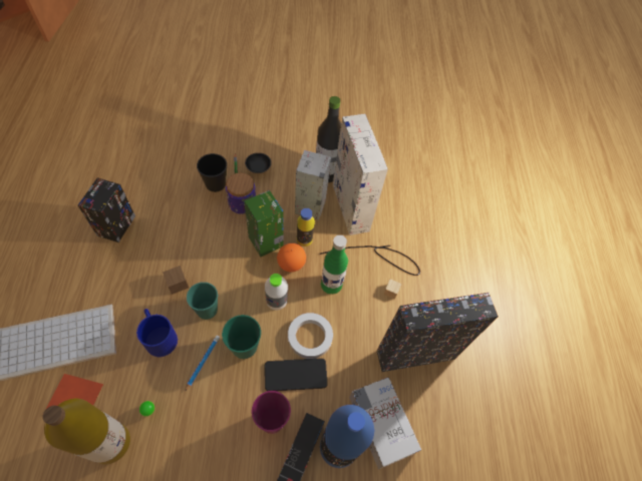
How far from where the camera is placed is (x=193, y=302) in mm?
1205

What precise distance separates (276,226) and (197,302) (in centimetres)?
27.9

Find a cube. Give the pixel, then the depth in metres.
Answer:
[176, 280], 1.231 metres

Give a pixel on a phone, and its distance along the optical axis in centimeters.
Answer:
(295, 375), 116.5 centimeters

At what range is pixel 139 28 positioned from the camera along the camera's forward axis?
1.799 m

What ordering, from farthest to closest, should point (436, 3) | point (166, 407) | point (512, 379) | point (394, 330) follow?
point (436, 3) → point (512, 379) → point (166, 407) → point (394, 330)

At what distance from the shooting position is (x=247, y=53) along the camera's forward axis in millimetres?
1767

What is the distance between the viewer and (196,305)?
122.6 cm

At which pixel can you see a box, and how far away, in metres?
(107, 209), 1.225 metres

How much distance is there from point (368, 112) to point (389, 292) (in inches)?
27.09

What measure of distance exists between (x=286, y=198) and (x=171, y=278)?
414 millimetres

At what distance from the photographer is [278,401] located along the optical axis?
3.549ft

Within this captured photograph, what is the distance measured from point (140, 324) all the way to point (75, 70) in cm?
103.9

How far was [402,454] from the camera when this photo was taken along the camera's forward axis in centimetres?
103.7

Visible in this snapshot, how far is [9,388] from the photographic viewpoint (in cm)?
111.4

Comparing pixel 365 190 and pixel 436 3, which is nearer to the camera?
pixel 365 190

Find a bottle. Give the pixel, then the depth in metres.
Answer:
(276, 292), 1.177 metres

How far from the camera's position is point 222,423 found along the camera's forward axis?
3.626 feet

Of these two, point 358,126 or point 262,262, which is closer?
point 358,126

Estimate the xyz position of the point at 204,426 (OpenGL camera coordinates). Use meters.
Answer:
(-0.267, -0.426, -1.099)

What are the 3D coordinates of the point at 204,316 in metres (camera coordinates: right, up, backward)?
(-0.292, -0.189, -1.199)
